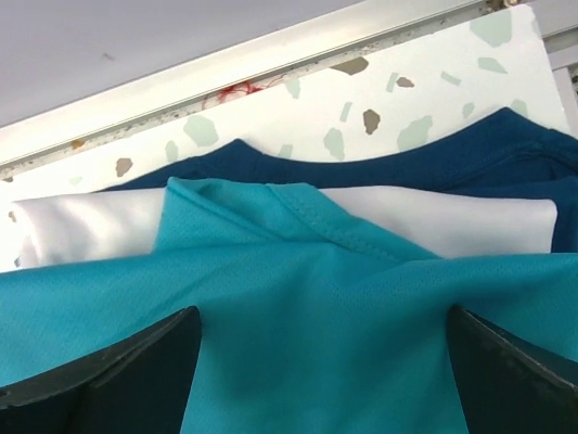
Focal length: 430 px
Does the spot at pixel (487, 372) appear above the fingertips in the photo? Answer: no
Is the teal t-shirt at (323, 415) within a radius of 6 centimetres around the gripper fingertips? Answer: yes
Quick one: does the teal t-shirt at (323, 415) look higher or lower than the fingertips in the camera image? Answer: lower
